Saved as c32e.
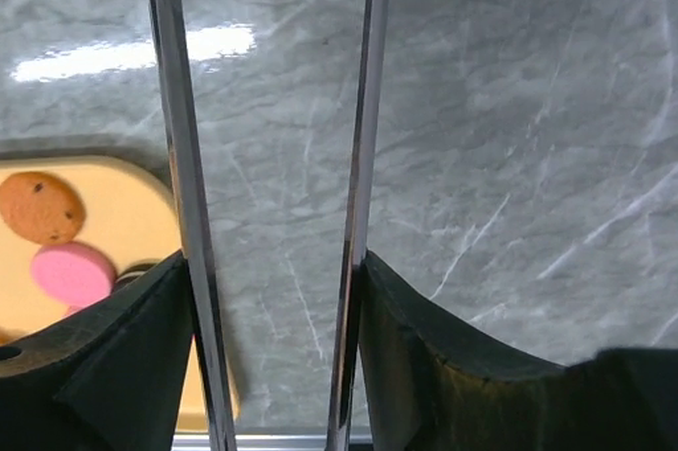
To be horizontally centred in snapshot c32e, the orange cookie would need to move right.
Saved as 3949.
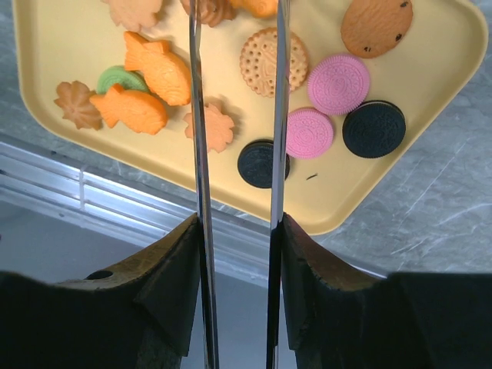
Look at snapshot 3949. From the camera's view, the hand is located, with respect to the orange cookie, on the left.
